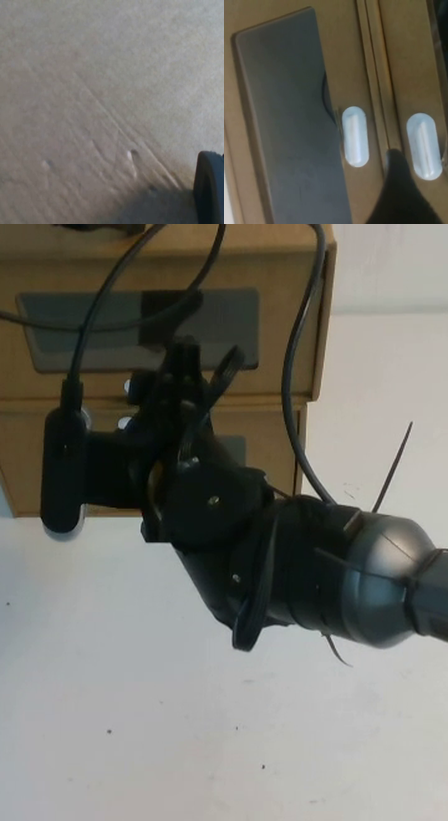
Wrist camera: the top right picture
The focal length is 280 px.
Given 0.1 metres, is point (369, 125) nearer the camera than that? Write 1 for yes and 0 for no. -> 0
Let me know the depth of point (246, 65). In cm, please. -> 22.1 centimetres.
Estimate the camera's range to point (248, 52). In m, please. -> 0.219 metres.
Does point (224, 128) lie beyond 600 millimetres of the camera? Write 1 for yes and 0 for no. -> 0
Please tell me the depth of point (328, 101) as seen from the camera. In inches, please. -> 7.6 inches.
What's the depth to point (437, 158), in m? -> 0.159 metres.
